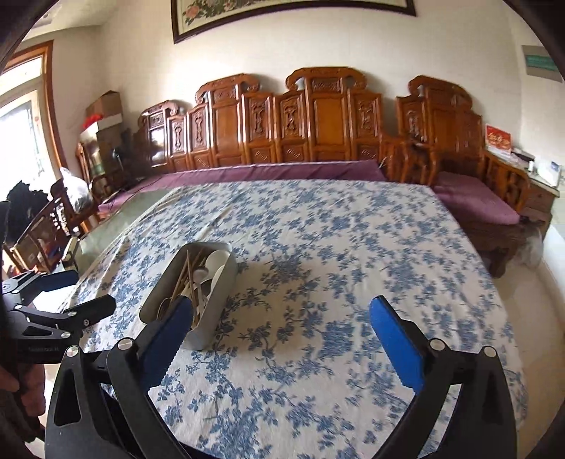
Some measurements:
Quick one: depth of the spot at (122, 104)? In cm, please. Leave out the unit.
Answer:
141.4
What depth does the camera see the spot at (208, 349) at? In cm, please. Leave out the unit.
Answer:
28.7
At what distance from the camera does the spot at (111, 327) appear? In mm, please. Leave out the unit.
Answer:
312
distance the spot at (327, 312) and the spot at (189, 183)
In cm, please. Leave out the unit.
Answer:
122.6
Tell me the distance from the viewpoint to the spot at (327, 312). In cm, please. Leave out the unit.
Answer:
32.5
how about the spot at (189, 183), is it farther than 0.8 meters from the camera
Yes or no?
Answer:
Yes
